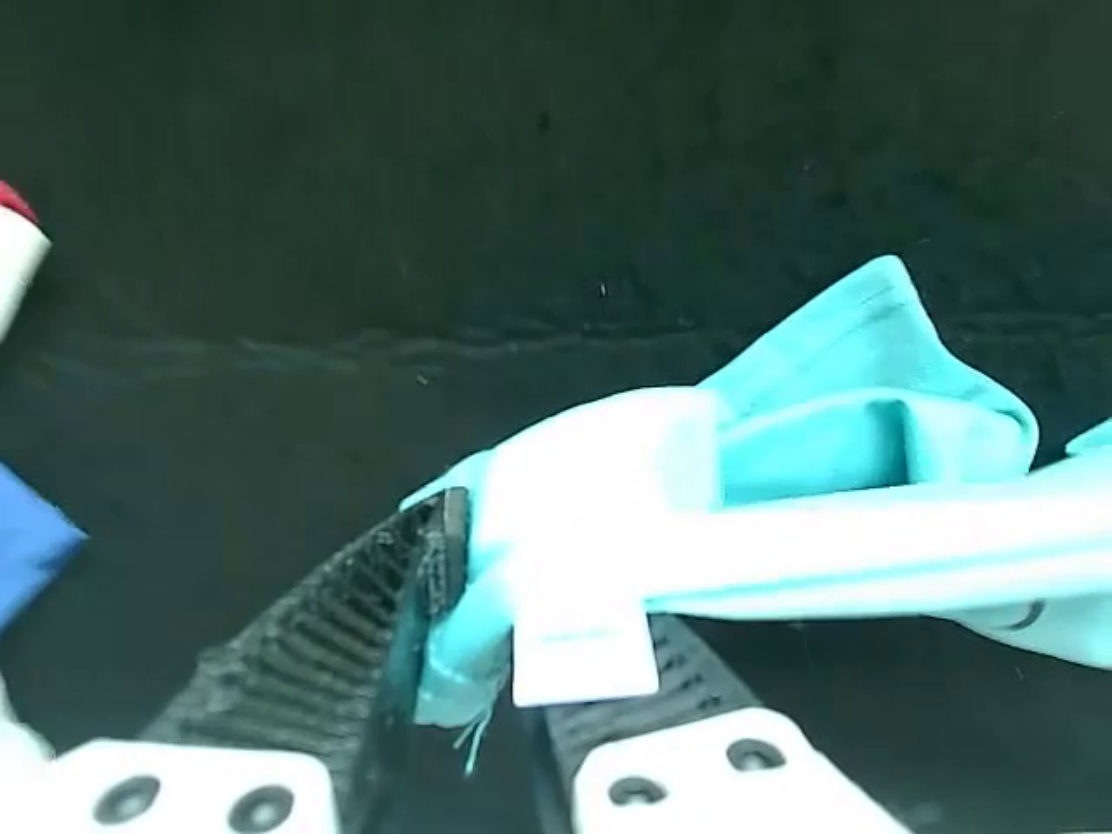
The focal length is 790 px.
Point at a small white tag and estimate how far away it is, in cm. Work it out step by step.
Pixel: (593, 655)
Edge pixels: (515, 654), (651, 642)
Apparent size = sqrt((651 - 515)**2 + (654 - 642)**2) = 137 px
Real size ~ 1.6 cm
Distance = focal length * real size / apparent size = 790 * 1.6 / 137 = 9.2 cm
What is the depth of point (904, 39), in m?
0.24
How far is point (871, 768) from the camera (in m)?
0.27
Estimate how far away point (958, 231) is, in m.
0.25
